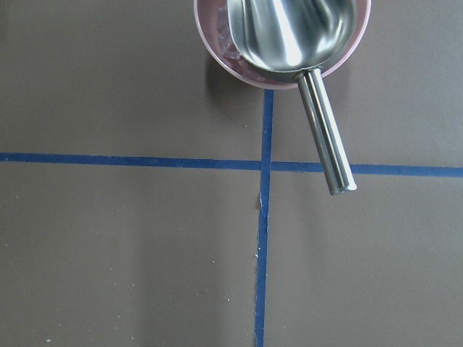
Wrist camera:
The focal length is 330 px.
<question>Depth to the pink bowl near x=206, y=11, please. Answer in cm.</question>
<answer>30.4 centimeters</answer>
